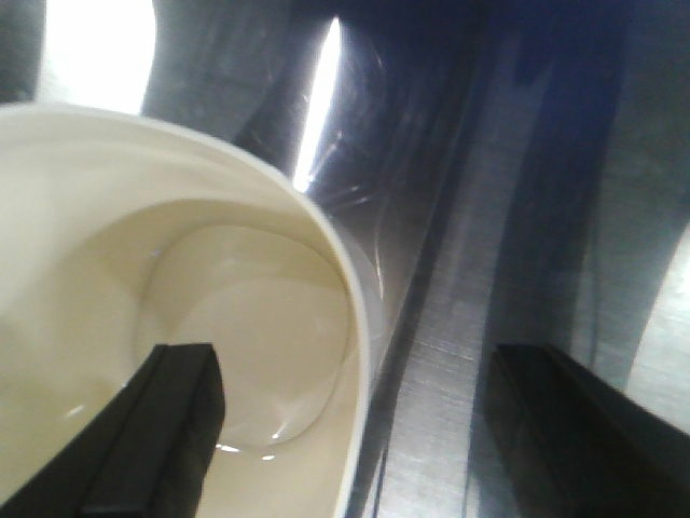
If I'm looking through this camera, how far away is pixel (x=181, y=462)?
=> Roughly 0.086 metres.
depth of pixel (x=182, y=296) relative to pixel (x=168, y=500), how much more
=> Estimated 0.166 metres.
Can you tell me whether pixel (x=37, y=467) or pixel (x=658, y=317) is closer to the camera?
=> pixel (x=37, y=467)
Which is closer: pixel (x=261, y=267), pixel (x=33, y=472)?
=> The nearer one is pixel (x=33, y=472).
